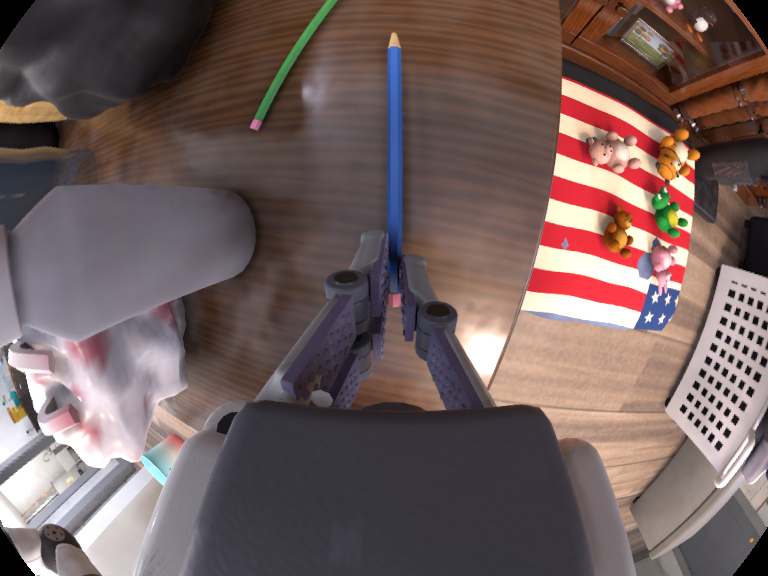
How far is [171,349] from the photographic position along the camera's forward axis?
6.81 inches

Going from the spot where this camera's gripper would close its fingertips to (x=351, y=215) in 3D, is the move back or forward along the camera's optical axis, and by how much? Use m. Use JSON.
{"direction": "forward", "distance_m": 0.042}

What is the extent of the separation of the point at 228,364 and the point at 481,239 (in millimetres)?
244

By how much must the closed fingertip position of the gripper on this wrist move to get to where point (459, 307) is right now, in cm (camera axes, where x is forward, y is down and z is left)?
(4.6, 1.5, -4.6)

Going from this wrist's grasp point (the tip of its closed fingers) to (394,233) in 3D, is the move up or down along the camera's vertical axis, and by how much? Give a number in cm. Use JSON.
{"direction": "up", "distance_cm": 2.7}

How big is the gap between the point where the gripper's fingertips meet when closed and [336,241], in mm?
67

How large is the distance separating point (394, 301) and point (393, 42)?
157mm

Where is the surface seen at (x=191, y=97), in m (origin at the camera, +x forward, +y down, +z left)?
(0.166, -0.180, 0.181)

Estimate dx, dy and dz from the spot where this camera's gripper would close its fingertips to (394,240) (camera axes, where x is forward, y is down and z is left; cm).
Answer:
(1.0, -2.4, -0.1)

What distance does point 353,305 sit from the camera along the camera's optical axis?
0.284 feet

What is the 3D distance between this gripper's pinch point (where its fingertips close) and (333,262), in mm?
67

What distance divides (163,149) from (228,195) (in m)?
0.13

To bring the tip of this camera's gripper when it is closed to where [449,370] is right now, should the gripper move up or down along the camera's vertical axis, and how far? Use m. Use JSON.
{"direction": "down", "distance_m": 0.026}

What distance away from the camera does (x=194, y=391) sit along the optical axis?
9.78 inches

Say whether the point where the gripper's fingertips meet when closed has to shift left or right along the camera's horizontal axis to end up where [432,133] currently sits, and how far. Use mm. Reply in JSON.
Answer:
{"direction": "right", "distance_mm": 26}

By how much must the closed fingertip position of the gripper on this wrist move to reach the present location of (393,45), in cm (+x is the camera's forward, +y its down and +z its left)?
(-1.6, -14.2, -0.1)

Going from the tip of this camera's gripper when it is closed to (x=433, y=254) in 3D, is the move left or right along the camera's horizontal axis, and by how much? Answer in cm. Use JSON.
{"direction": "right", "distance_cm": 2.7}

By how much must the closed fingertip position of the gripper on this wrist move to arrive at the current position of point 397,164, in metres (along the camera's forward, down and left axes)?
(0.001, -0.064, -0.002)

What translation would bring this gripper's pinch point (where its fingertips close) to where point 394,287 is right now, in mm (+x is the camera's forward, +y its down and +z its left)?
(16, 1, -1)

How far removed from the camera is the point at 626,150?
0.32 metres
